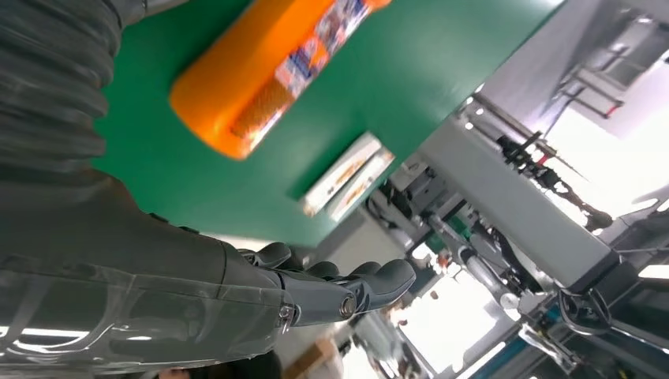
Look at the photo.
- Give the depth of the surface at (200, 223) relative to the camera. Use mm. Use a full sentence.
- Seen from the camera, the surface at (200, 223) lies at a depth of 452 millimetres.
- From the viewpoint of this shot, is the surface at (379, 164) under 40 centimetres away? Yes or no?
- no
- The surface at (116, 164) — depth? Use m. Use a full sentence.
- The range from the camera to the surface at (116, 164) is 0.313 metres.
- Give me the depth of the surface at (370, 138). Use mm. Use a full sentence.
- The surface at (370, 138) sits 581 millimetres from the camera.
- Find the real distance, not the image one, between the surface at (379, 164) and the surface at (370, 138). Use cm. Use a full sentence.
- The actual distance between the surface at (379, 164) and the surface at (370, 138) is close to 7.5 centimetres.
